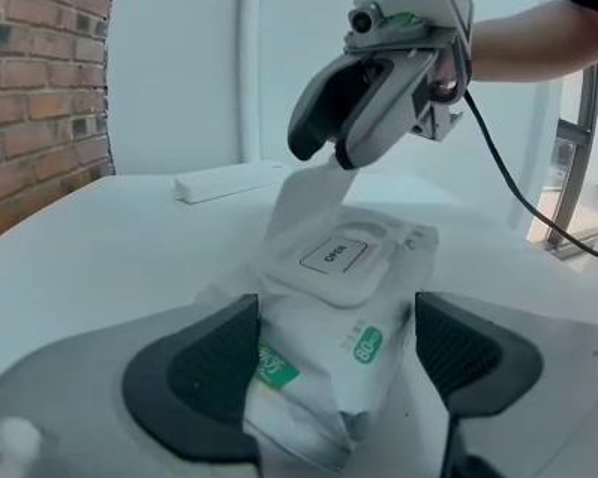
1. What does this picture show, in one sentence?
Two grippers are working with a pack of wipes on a white table, one of them holding a white sheet above it.
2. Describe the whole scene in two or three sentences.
A white pack of wipes lies on a white table between the dark-padded jaws of a gripper in the foreground. A second gripper, with an arm reaching in from the upper right, holds a white sheet just above the pack. A brick wall is on the left and a pale wall is behind the table.
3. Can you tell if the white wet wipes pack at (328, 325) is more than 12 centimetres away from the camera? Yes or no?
No.
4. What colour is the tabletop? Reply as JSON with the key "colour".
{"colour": "white"}
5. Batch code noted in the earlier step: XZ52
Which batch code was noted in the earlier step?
XZ52
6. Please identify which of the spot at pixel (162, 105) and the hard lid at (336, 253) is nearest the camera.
The hard lid at (336, 253).
